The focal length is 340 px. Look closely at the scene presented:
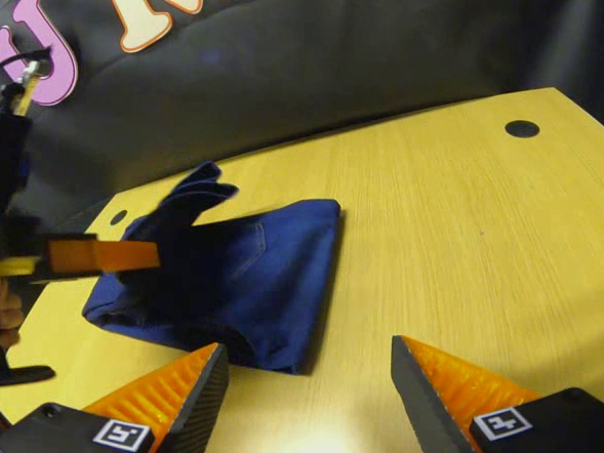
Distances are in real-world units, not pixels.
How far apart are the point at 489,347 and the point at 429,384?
17.9 centimetres

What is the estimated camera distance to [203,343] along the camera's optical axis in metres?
0.339

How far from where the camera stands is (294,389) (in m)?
0.274

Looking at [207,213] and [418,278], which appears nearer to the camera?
[418,278]

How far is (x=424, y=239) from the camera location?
1.181 ft

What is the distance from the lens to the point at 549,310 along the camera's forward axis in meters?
0.231

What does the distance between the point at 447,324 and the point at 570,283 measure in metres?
0.137

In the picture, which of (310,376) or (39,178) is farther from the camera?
(39,178)

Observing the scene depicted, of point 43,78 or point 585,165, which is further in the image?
point 43,78

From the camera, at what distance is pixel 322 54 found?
1.653 ft

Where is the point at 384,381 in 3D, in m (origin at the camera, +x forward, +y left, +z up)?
(0.250, -0.070, -0.154)

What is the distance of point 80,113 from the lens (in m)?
0.604

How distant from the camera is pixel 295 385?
0.277 m

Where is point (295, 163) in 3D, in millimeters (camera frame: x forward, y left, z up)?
(595, 11, 132)

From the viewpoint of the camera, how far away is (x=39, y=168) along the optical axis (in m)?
0.728

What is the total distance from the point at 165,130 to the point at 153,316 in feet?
1.522

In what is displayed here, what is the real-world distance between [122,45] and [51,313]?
2.112 ft
